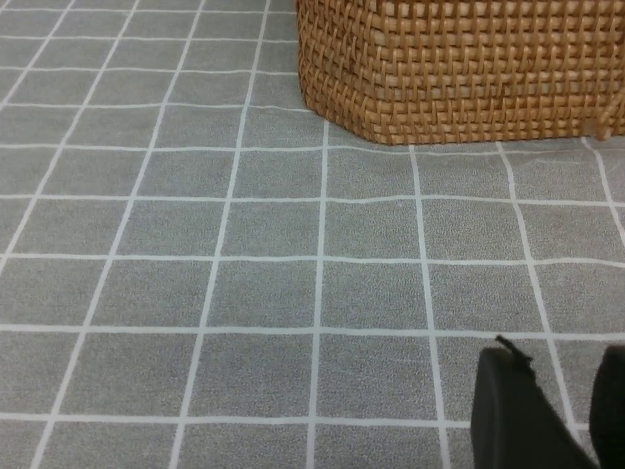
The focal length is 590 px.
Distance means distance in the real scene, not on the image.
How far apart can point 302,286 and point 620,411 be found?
0.533 feet

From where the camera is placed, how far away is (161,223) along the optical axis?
0.286 m

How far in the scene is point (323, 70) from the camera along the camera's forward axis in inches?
12.80

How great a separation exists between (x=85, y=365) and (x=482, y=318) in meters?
0.160

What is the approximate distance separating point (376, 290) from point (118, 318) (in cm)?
10.9

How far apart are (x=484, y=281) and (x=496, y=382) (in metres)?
0.165

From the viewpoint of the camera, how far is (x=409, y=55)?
0.951 feet

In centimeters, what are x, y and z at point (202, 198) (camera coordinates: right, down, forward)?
(-5.5, -1.8, 29.7)

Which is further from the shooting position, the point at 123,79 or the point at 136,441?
the point at 123,79

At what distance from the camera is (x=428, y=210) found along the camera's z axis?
0.946 ft

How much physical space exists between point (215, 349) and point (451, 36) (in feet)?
0.604

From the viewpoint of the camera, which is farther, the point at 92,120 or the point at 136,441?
the point at 92,120

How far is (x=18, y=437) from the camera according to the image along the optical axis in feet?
0.692

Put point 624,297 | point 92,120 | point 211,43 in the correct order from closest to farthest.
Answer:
point 624,297 → point 92,120 → point 211,43

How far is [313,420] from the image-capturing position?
0.213 meters

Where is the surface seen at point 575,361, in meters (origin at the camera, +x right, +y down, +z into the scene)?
(0.103, 0.050, 0.227)

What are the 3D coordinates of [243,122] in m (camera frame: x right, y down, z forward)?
(-0.040, -0.065, 0.343)

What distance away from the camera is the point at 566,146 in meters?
0.321

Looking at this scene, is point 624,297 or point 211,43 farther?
point 211,43

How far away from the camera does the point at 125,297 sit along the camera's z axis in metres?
0.254

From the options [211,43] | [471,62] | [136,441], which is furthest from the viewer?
[211,43]

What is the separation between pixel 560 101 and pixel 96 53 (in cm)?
29.5

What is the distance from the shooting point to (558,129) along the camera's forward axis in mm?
319
